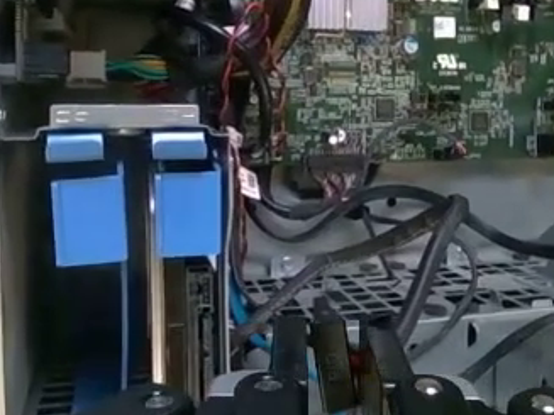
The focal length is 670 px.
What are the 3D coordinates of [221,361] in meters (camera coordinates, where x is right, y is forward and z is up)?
(-0.018, 0.226, -0.050)

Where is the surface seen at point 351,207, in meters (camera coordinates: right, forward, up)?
(0.040, 0.359, 0.001)

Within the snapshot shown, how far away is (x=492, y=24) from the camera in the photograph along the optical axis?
366 mm

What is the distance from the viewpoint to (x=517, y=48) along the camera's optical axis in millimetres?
378

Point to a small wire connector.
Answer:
(334, 354)

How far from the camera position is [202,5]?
324mm

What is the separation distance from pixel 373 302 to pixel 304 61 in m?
0.127

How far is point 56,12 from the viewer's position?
0.228 metres

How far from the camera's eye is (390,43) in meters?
0.359

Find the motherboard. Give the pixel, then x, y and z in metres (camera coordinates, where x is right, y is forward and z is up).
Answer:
[485,46], at (0.119, 0.374, 0.092)

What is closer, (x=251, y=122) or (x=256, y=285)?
(x=251, y=122)

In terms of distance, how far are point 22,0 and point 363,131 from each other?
0.204 meters

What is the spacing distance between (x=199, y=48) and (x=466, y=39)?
0.156 meters

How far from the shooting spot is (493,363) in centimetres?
29.2

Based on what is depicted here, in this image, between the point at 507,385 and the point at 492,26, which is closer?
the point at 507,385

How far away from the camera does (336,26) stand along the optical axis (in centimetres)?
34.4

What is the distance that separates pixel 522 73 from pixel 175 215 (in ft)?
0.845

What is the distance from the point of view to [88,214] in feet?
0.661

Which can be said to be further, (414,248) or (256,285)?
(414,248)
